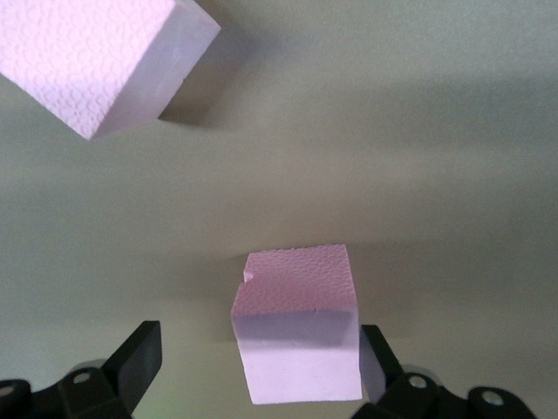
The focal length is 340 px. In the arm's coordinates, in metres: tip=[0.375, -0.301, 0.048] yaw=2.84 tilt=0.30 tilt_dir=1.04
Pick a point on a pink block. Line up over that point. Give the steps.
Pink block: pixel (295, 312)
Spot straight below the gripper: (260, 341)
Gap right in the picture ≈ 0.017 m
Gap up in the picture ≈ 0.023 m
Picture right, in the arm's axes = (cos(yaw), sin(yaw)) = (cos(2.84), sin(2.84)) = (-0.955, 0.297)
Picture up, in the arm's axes = (-sin(yaw), cos(yaw)) = (-0.297, -0.955)
Move = gap right * picture right + gap up * picture up = 0.017 * (-0.955, 0.297) + 0.023 * (-0.297, -0.955) = (-0.023, -0.017) m
Goal = tip + move = (0.375, -0.301) + (-0.023, -0.017) = (0.352, -0.318) m
Distance to move = sqrt((-0.023)^2 + (-0.017)^2) = 0.029 m
Lined up to begin with (within 0.02 m)? 0.029 >= 0.02, so no
